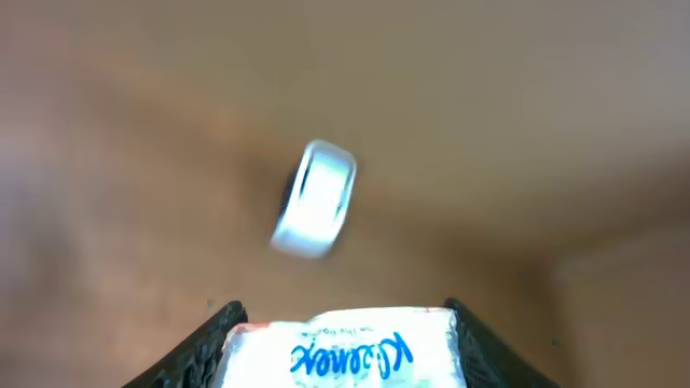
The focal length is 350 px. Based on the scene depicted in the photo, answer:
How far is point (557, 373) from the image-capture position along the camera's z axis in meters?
0.786

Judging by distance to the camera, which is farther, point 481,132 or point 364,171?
point 364,171

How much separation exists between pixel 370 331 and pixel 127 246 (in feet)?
1.449

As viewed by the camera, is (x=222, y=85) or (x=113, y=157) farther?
(x=222, y=85)

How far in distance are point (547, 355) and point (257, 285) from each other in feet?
2.326

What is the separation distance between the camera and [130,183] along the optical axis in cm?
45.7

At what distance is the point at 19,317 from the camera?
1.101 ft

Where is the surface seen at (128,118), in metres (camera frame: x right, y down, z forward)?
(-0.313, -0.111, 0.501)

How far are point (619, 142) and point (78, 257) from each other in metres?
0.800

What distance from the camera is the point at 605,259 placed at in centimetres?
87.5

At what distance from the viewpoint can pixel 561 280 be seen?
95.1 cm

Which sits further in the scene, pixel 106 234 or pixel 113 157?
pixel 113 157

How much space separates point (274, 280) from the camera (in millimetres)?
506

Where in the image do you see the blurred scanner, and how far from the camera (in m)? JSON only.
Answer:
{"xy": [314, 199], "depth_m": 0.524}

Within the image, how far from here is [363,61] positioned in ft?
1.610

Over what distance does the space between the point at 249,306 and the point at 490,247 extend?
64.1 cm

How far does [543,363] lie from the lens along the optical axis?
77.5cm

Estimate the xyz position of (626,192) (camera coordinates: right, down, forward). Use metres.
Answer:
(0.557, -0.005, 0.685)
